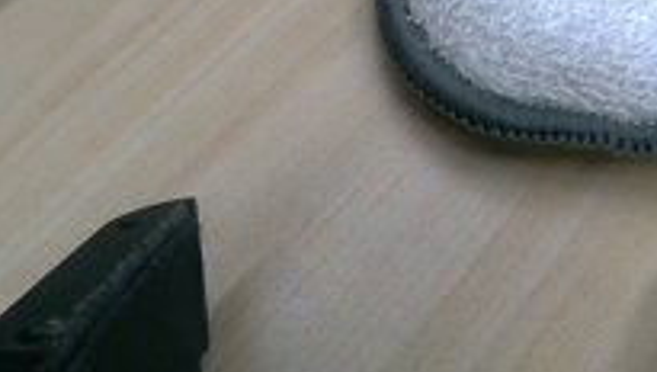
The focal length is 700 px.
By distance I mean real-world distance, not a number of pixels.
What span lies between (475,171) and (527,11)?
0.030 m

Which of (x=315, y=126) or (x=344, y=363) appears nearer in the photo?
(x=344, y=363)

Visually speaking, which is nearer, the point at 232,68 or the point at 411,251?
the point at 411,251

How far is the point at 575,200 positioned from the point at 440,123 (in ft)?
0.088

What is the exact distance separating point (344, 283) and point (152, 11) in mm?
68

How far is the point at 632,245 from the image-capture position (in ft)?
0.350

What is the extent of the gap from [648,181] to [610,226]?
0.011m

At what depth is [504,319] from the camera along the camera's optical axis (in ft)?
0.340

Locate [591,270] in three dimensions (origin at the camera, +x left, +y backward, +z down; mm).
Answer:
(-42, -106, 13)

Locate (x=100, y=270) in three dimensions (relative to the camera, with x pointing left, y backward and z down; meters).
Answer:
(0.023, -0.074, 0.009)

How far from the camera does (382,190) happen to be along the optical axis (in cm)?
11.6

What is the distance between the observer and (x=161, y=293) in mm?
80

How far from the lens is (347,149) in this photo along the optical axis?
12.1 cm

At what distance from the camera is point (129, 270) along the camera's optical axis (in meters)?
0.075

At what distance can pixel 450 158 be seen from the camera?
0.118m

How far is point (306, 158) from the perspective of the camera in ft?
0.397

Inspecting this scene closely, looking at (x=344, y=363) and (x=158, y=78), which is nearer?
(x=344, y=363)

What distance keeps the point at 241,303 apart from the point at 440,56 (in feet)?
0.180

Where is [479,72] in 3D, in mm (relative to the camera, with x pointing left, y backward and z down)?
(-27, -120, -20)

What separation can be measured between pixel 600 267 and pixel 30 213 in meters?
0.094

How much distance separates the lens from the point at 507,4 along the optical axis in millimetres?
120
